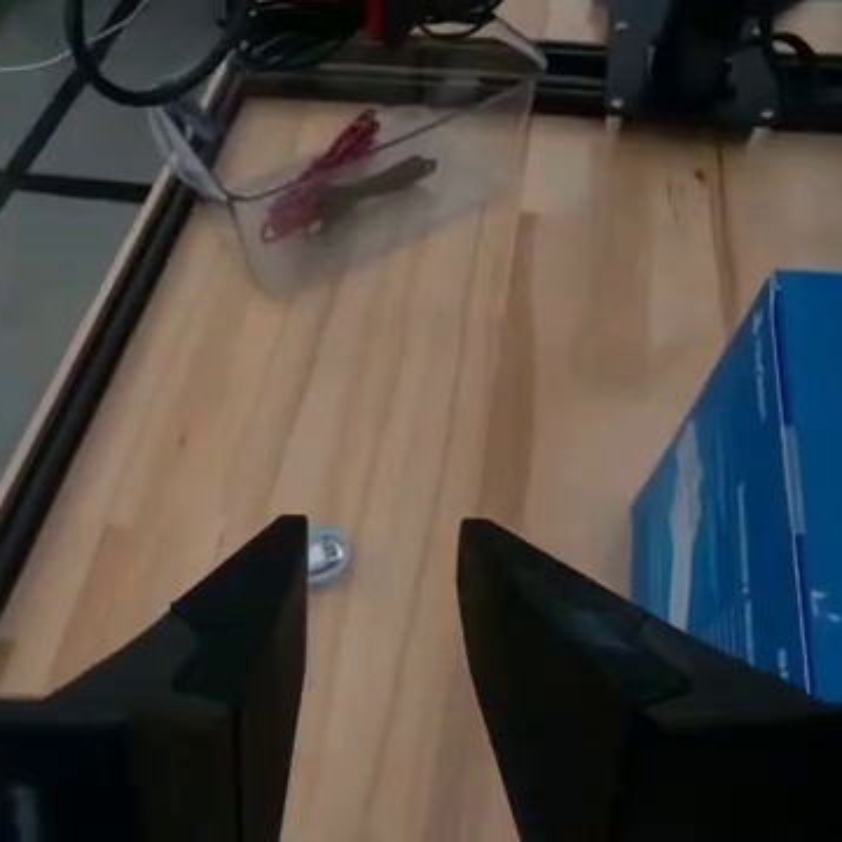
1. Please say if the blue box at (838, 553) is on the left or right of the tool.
right
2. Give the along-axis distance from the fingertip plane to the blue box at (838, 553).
approx. 9.3 centimeters
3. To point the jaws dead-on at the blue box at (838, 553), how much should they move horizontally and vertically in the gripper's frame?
right by 13.5 centimeters, then down by 5.1 centimeters
